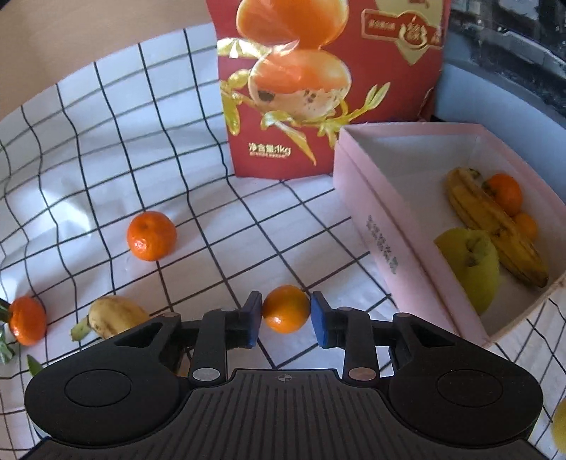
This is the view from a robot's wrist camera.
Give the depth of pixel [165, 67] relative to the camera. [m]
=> 0.206
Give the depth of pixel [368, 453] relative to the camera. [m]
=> 0.035
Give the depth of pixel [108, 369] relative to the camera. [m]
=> 0.053
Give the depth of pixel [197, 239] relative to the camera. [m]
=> 0.222
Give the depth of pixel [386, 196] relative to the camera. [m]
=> 0.161
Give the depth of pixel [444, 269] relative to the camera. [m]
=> 0.115
